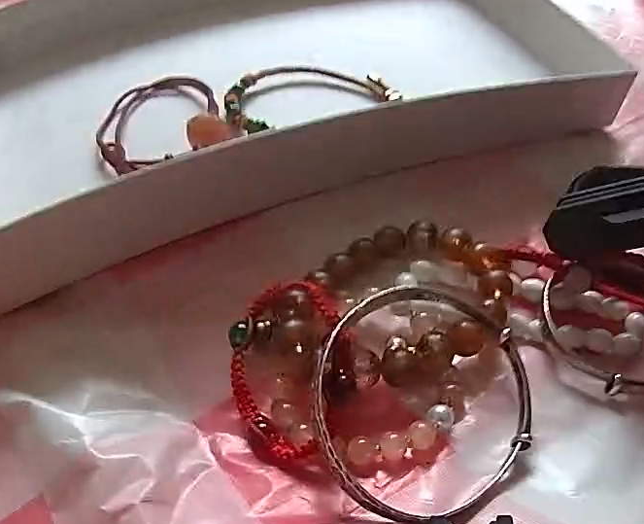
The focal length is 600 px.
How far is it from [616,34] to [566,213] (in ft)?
0.69

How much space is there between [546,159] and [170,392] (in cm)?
18.5

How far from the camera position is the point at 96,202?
0.18 m

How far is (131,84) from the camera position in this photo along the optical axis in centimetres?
27.3

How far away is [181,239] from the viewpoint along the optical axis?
0.688 ft

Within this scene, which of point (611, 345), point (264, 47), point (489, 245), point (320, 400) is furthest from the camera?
point (264, 47)

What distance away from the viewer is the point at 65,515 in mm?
144

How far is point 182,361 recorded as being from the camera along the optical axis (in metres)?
0.18

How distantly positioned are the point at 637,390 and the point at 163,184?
0.16 metres

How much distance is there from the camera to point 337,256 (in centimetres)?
19.8

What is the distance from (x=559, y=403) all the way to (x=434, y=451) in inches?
1.63

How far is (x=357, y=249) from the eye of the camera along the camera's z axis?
202 millimetres

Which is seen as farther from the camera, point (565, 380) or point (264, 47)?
point (264, 47)

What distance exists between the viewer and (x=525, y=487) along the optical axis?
140mm

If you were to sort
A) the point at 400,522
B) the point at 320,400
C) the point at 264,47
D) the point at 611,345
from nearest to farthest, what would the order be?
1. the point at 400,522
2. the point at 320,400
3. the point at 611,345
4. the point at 264,47

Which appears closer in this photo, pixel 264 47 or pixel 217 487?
pixel 217 487

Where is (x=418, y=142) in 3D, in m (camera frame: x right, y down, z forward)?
(0.035, -0.046, 0.226)

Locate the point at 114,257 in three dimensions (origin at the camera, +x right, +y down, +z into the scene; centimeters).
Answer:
(-7.1, -0.4, 19.7)

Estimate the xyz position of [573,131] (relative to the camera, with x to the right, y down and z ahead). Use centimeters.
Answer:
(11.5, -6.6, 26.3)

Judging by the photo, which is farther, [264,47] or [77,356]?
[264,47]

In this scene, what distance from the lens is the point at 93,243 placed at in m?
0.19

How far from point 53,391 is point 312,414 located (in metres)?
0.08

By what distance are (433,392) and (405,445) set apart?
1.9 centimetres
